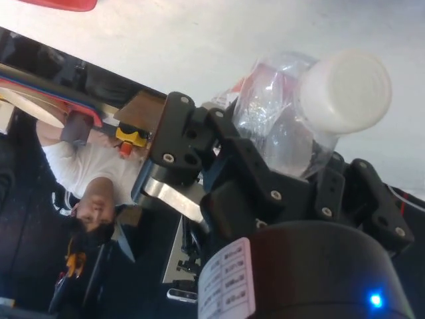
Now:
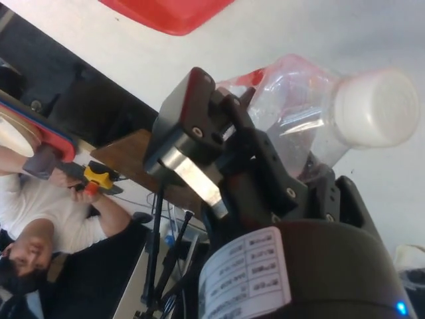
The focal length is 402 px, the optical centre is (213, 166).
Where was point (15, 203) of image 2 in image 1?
[73, 167]
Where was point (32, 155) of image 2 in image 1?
[63, 126]
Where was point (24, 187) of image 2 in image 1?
[77, 151]
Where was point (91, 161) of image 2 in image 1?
[120, 123]
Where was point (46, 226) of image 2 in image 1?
[105, 183]
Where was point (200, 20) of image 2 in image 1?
out of view
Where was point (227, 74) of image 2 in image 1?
[163, 37]
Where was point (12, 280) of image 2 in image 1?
[82, 236]
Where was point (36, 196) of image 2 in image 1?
[90, 157]
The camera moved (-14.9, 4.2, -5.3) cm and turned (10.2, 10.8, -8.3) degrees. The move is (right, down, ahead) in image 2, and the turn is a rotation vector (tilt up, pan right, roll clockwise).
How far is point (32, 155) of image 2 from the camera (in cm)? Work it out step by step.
Same point in image 1: (63, 126)
Lens distortion: small
With the camera's turn undone = (63, 126) rotated by (-10.2, -10.8, 8.3) degrees = (-27, 168)
Disparity in x = -27 − 32 = -59 px
Pixels from centre = -27 − 213 = -240 px
Depth = (focal length × move right − pixels from centre × move ahead) ÷ disparity = (402 × (-14.9) − (-240) × (-5.3)) ÷ (-59) = (-5989.8 − 1272) ÷ (-59) = -7261.8 ÷ (-59) = 123.1 cm
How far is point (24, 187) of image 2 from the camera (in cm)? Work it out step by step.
Same point in image 1: (77, 151)
Lens distortion: small
With the camera's turn undone = (77, 151) rotated by (-10.2, -10.8, 8.3) degrees = (-17, 197)
Disparity in x = -17 − 24 = -41 px
Pixels from centre = -17 − 213 = -230 px
Depth = (focal length × move right − pixels from centre × move ahead) ÷ disparity = (402 × (-14.9) − (-230) × (-5.3)) ÷ (-41) = (-5989.8 − 1219) ÷ (-41) = -7208.8 ÷ (-41) = 175.8 cm
